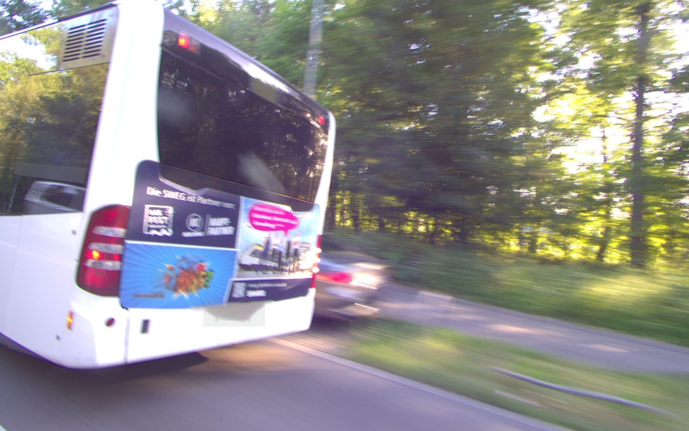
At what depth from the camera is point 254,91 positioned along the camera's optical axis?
2801 mm

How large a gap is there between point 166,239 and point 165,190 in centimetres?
28

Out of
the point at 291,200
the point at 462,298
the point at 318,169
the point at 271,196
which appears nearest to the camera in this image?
the point at 271,196

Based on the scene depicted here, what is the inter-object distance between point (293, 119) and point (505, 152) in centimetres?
680

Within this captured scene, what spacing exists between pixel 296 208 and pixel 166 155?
1.17 meters

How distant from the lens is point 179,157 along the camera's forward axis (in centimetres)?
238

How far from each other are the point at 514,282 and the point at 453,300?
1.79m

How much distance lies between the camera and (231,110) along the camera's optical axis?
2.63 meters

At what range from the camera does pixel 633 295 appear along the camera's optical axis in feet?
26.1

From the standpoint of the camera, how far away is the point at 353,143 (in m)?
4.03

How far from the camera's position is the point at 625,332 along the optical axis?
7.55 m

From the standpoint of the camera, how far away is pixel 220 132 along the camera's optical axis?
8.38ft

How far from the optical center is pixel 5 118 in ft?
11.9

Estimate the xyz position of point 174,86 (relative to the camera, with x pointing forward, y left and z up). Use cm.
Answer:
(243, 99, 72)

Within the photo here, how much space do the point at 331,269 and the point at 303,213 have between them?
739 mm

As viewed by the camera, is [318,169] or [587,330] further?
[587,330]

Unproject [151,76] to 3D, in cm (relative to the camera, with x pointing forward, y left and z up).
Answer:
(230, 107, 74)

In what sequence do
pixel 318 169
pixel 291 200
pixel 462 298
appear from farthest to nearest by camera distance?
pixel 462 298
pixel 318 169
pixel 291 200

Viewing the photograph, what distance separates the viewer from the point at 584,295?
27.6ft

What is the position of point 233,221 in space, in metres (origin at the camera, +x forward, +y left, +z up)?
(2.74, 0.75, -0.04)

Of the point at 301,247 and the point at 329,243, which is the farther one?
the point at 329,243

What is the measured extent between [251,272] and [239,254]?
0.17 m

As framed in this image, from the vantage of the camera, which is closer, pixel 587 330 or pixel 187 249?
pixel 187 249
